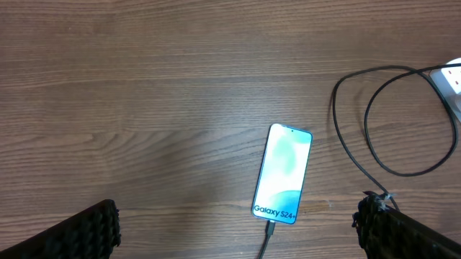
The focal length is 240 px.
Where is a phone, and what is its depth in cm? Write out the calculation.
Location: (279, 188)
Edge pixels: (272, 220), (292, 128)
Size in pixels = √((292 - 272)² + (220 - 128)²) = 94 px
True size ≈ 15.8 cm
Depth = focal length × true size / size in pixels = 240 × 15.8 / 94 = 40.3 cm
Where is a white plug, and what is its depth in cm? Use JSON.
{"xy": [445, 76], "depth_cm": 42.0}
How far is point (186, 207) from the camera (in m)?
0.380
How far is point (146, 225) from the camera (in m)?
0.371
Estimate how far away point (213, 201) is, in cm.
38.5
